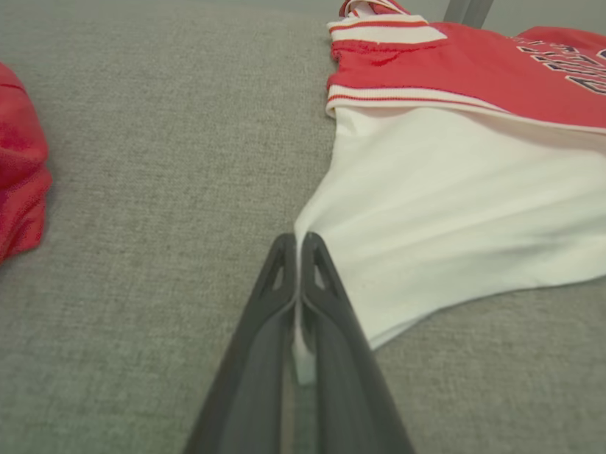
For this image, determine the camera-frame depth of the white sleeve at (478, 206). Approx. 12.8 centimeters
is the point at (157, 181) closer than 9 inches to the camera Yes
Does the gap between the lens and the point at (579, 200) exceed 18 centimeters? No
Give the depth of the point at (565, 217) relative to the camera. Approx. 12.6 centimeters
